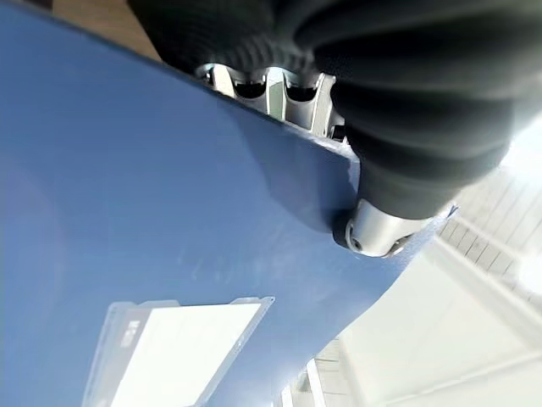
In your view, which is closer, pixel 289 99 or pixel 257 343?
pixel 289 99

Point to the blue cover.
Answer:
(128,238)

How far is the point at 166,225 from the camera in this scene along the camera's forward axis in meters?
0.083

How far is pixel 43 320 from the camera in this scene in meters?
0.083

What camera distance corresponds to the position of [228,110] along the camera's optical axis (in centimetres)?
7.2

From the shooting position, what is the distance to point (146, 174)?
7.1 centimetres

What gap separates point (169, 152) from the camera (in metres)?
0.071

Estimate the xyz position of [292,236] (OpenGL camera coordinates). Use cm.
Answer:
(0.7, -0.8, -11.0)

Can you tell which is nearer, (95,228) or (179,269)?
(95,228)

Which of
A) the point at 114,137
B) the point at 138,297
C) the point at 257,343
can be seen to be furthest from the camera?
the point at 257,343

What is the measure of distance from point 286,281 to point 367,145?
0.078 meters

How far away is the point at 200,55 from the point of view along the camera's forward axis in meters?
0.075

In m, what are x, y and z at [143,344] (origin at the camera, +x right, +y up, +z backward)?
(-0.054, -0.052, -0.108)

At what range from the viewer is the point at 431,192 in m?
0.069

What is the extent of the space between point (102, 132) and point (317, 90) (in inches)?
3.51

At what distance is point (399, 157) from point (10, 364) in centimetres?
13.6

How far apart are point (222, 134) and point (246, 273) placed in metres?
0.058

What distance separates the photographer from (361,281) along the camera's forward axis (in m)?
0.160
